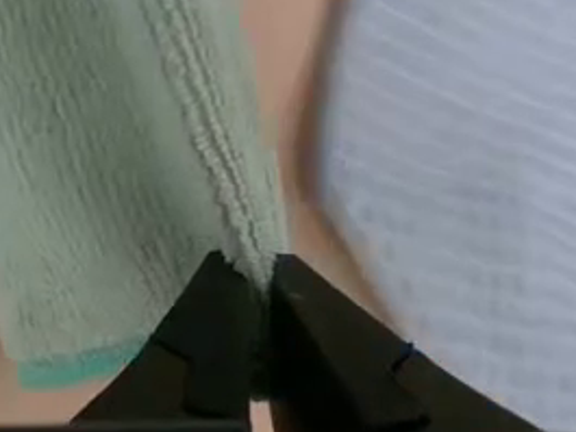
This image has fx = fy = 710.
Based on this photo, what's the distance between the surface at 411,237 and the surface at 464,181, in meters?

Looks like 0.024 m.

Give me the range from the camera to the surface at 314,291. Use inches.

Around 3.5 in.

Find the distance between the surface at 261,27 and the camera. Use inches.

About 6.8 in from the camera.

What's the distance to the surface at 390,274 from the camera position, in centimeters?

Looks like 17.8 cm.

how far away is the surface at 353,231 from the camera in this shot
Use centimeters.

Around 17.6 cm.

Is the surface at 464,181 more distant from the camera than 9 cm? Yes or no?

yes

